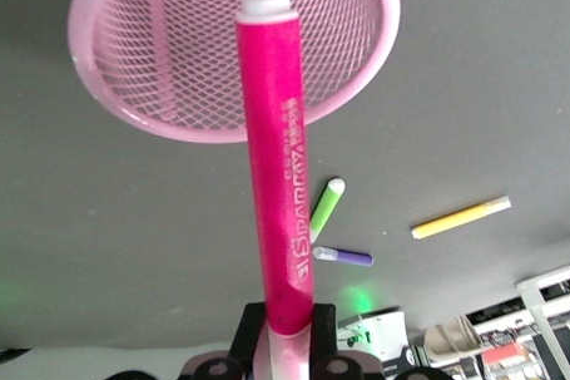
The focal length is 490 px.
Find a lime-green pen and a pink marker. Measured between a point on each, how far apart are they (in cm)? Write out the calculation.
Lime-green pen: pixel (333, 190), depth: about 44.6 cm
Pink marker: pixel (269, 38), depth: about 10.5 cm
Difference in the image plane: about 5.2 cm
Depth difference = 44.6 - 10.5 = 34.1 cm
Total distance = sqrt(difference in the image plane^2 + depth difference^2) = sqrt(5.2^2 + 34.1^2) = 34.5 cm
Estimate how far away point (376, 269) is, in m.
0.773
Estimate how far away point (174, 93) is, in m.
0.160
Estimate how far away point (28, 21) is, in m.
0.217
